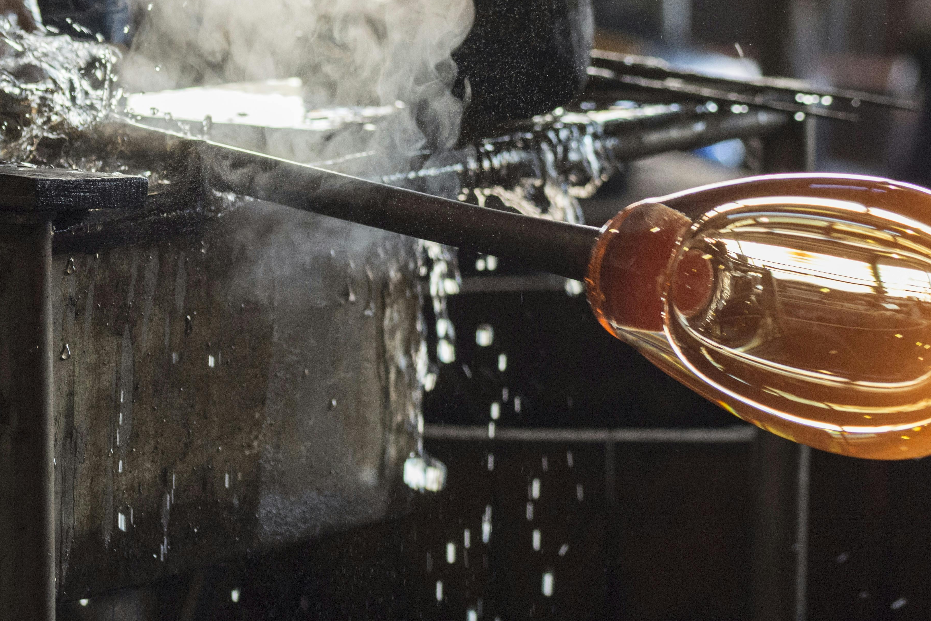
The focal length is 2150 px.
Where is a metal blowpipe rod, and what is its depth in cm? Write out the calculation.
Pixel: (404, 212)
Endpoints: (206, 162), (589, 255)
Size in pixels = √((589 − 206)² + (255 − 162)²) = 394 px
True size ≈ 21.3 cm
Distance = focal length × true size / size in pixels = 2150 × 21.3 / 394 = 116.2 cm
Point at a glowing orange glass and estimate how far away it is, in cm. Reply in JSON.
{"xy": [823, 309], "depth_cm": 105.9}
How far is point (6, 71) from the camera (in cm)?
130.7
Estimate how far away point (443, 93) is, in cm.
133.8
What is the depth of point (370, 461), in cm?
137.2
